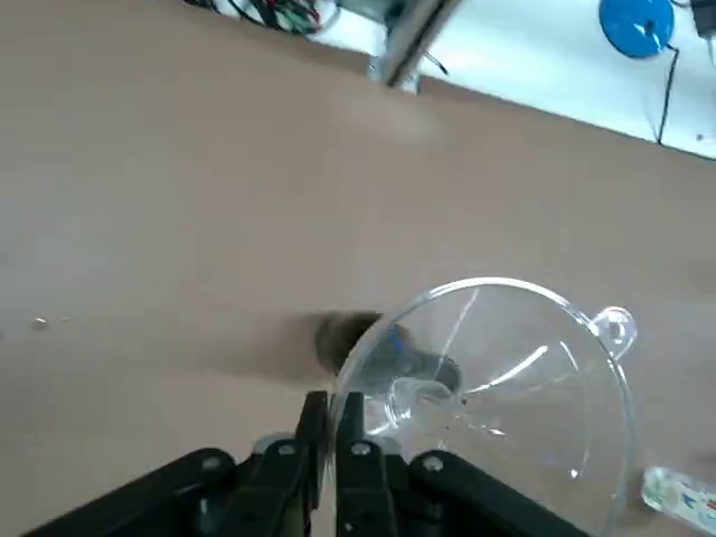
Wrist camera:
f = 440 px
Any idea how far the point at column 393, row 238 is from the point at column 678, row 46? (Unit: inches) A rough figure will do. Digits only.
25
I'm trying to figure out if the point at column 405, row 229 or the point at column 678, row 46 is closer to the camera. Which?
point at column 405, row 229
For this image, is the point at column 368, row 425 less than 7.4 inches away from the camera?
no
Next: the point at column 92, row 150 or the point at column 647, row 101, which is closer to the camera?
point at column 92, row 150
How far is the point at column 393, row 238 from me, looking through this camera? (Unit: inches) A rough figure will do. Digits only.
24
